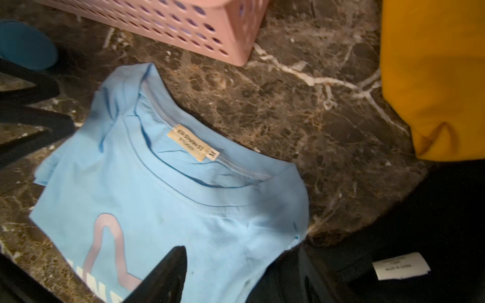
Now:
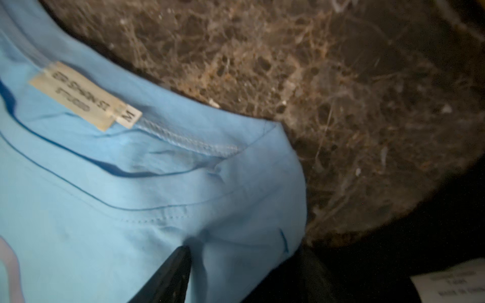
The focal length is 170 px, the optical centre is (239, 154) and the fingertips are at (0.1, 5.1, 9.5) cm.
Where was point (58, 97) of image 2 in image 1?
[179, 142]
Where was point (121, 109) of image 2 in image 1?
[209, 150]
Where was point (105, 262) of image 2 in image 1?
[184, 237]
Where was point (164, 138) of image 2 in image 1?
[229, 167]
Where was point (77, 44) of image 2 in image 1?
[185, 114]
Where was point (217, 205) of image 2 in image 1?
[257, 207]
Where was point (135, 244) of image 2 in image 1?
[208, 226]
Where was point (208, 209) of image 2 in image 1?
[252, 209]
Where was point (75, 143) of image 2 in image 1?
[181, 166]
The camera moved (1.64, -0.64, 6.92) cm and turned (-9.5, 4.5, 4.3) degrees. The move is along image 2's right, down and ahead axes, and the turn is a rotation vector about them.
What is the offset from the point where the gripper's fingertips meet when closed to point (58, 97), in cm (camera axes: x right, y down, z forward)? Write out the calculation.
Match in image 1: (179, 142)
Lens distortion: small
Without the rotation = (179, 142) rotated by (9.5, -4.5, -4.3) degrees = (160, 118)
Disparity in x = 160 - 58 = 102 px
Pixels from centre = 160 - 239 = -79 px
Depth = (focal length * move right - pixels from centre * move ahead) / disparity = (170 * 1.64 - (-79) * 6.92) / 102 = (278.8 - (-546.68)) / 102 = 825.48 / 102 = 8.1 cm
Right of the camera = (x - centre x) * depth / focal length = (58 - 239) * 8.1 / 170 = -8.6 cm
Down from the camera = (y - centre y) * depth / focal length = (97 - 154) * 8.1 / 170 = -2.7 cm
From the fingertips = (right, down, depth) - fingertips = (-8.6, -2.7, 8.1) - (0.1, 5.1, 9.5) = (-8.7, -7.8, -1.4) cm
Is that point where the fingertips would close? no
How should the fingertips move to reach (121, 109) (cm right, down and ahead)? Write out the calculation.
Match in image 1: (209, 150)
Lens distortion: small
Without the rotation = (209, 150) rotated by (9.5, -4.5, -4.3) degrees = (193, 124)
Disparity in x = 193 - 121 = 72 px
Pixels from centre = 193 - 239 = -46 px
Depth = (focal length * move right - pixels from centre * move ahead) / disparity = (170 * 1.64 - (-46) * 6.92) / 72 = (278.8 - (-318.32)) / 72 = 597.12 / 72 = 8.3 cm
Right of the camera ≈ -5.8 cm
Down from the camera ≈ -2.0 cm
From the fingertips = (right, down, depth) - fingertips = (-5.8, -2.0, 8.3) - (0.1, 5.1, 9.5) = (-5.9, -7.1, -1.2) cm
Is that point where the fingertips would close? no
